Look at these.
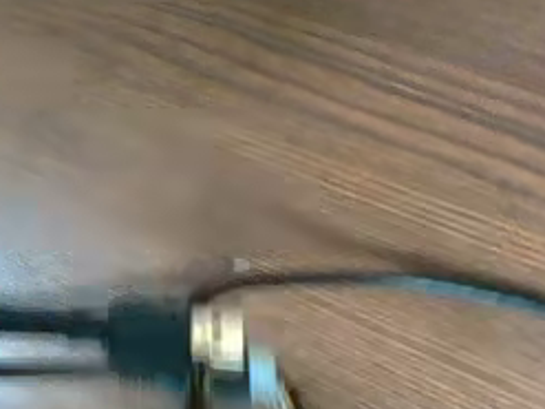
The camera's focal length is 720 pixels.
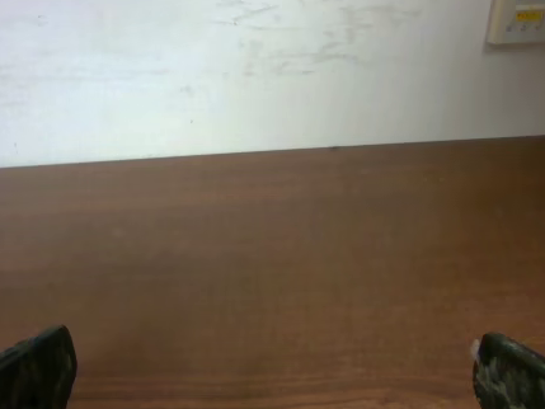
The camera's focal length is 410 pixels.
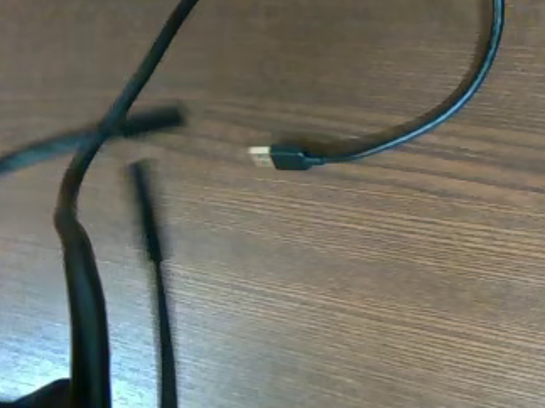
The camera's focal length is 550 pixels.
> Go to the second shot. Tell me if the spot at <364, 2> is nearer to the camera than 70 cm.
Yep.
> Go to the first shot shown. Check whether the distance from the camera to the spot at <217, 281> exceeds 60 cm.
Nope.
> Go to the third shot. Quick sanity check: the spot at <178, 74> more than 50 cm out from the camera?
Nope.
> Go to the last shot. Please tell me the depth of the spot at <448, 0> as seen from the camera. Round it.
27 cm.
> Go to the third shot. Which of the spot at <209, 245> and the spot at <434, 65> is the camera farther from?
The spot at <209, 245>.
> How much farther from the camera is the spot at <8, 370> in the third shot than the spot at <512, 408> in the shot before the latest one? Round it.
30 cm.
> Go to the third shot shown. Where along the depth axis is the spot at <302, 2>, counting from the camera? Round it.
31 cm.
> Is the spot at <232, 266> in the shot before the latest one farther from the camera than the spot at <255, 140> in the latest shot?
Yep.
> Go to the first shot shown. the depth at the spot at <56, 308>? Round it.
33 cm.
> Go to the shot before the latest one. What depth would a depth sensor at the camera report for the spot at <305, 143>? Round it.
63 cm.
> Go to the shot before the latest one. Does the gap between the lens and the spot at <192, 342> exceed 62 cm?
Nope.
